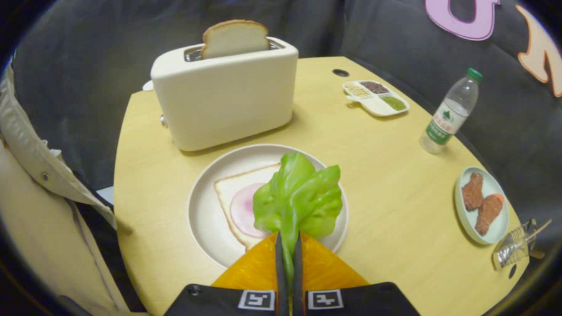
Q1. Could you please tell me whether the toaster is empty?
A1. No, it isn't.

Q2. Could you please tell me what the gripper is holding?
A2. The gripper is holding a green lettuce leaf.

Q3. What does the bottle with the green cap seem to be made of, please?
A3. The bottle seems to be made of clear plastic.

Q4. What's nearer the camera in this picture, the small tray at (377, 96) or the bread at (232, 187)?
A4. bread

